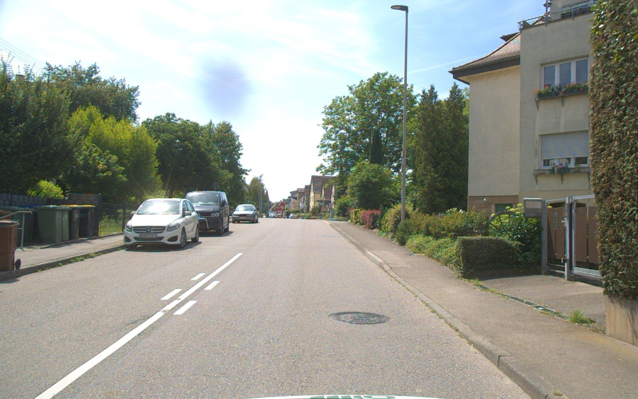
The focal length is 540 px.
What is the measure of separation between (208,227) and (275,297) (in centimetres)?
1565

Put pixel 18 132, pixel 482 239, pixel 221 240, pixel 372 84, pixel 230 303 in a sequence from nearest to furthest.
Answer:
pixel 230 303 → pixel 482 239 → pixel 18 132 → pixel 221 240 → pixel 372 84

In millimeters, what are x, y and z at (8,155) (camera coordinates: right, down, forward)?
(-10194, -1248, 17338)

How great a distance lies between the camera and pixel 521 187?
2345cm

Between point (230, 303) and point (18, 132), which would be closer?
point (230, 303)

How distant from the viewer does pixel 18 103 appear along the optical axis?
17.4 meters

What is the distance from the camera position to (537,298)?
8412 millimetres

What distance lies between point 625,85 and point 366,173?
111 feet

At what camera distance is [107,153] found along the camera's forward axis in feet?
95.0

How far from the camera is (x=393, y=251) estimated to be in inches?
644

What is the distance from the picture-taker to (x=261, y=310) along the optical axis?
7300 mm

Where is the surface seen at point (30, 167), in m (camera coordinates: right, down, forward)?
(-9.86, -0.91, 18.04)

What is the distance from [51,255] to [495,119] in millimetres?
21008

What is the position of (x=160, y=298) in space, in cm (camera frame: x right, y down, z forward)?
(-247, 148, 813)

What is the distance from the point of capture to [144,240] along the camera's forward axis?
1643 cm

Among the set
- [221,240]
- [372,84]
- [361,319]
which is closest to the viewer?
[361,319]

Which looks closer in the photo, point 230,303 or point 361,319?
point 361,319

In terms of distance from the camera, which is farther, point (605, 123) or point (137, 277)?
point (137, 277)

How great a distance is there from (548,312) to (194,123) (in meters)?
51.4

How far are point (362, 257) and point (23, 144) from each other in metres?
11.6

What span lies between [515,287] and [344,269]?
12.7ft

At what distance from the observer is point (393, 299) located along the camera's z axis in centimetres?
826

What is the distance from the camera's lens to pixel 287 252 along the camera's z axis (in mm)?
16043
